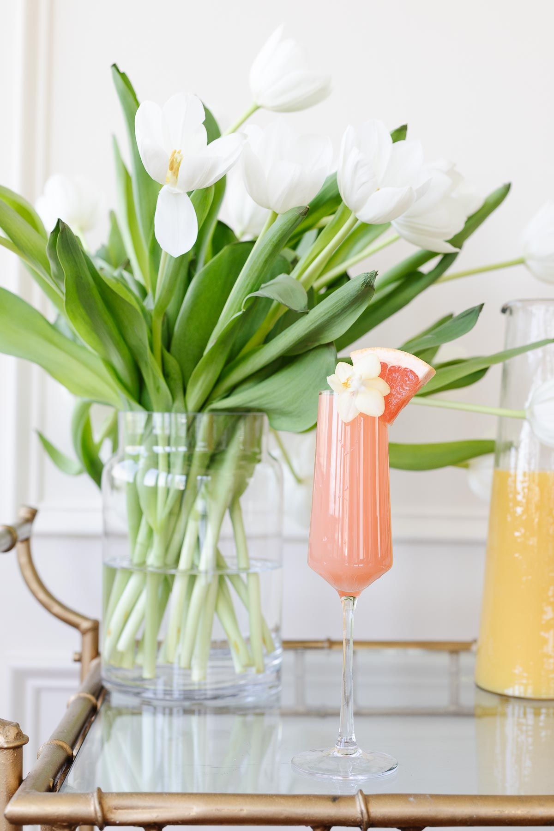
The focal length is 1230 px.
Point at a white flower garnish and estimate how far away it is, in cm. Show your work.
Pixel: (359, 388)
Endpoints: (354, 418), (361, 358)
Size in the image = √((361 − 354)² + (418 − 358)²) = 60 px
Physical size ≈ 3.6 cm
Depth = focal length × physical size / size in the image = 1230 × 3.6 / 60 = 73.8 cm
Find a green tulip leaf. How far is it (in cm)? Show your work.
Pixel: (138, 169)
Endpoints: (115, 64), (148, 247)
Size in the image = √((148 − 115)² + (247 − 64)²) = 186 px
Physical size ≈ 13.4 cm
Depth = focal length × physical size / size in the image = 1230 × 13.4 / 186 = 88.6 cm
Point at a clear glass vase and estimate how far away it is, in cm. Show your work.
Pixel: (194, 559)
Endpoints: (191, 415), (194, 699)
Size in the image = √((194 − 191)² + (699 − 415)²) = 284 px
Physical size ≈ 20.9 cm
Depth = focal length × physical size / size in the image = 1230 × 20.9 / 284 = 90.5 cm
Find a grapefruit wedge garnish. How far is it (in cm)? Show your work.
Pixel: (398, 376)
Endpoints: (383, 346), (409, 400)
Size in the image = √((409 − 383)² + (400 − 346)²) = 60 px
Physical size ≈ 3.7 cm
Depth = focal length × physical size / size in the image = 1230 × 3.7 / 60 = 75.8 cm
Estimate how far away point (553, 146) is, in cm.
117.6
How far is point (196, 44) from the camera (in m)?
1.176
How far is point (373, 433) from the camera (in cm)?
76.1
